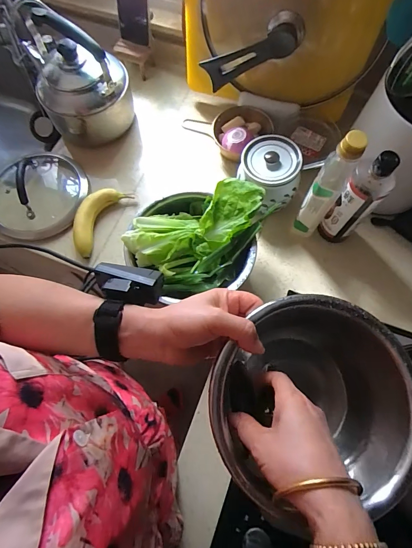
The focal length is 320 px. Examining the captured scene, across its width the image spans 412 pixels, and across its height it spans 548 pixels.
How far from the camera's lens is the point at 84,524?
0.202 metres

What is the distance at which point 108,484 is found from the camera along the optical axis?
23.4cm

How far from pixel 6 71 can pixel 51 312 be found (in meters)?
1.043

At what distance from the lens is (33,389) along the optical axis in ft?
0.798

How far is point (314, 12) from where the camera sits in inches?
23.15

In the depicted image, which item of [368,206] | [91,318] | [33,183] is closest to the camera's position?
[91,318]

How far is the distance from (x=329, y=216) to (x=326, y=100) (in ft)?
0.837

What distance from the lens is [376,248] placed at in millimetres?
624

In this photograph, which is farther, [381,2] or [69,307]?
[381,2]

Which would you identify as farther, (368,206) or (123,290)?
(368,206)

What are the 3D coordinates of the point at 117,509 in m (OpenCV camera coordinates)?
(-0.064, 0.171, 0.231)

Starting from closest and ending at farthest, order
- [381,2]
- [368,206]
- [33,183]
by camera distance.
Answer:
1. [368,206]
2. [381,2]
3. [33,183]

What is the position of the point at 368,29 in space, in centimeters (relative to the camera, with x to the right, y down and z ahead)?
(29.7, -44.8, 58.7)

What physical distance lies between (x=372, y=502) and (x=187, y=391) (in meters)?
1.064

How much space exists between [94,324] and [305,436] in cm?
20.9

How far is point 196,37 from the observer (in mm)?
662

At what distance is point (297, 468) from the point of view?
226mm

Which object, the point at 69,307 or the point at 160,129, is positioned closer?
the point at 69,307

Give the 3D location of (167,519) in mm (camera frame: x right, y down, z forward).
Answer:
(-50, 320, 416)

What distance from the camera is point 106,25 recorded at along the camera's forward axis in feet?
2.645

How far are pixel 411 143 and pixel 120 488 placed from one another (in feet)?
2.066

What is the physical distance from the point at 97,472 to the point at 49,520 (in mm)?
42

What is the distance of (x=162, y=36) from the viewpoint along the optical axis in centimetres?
76.0
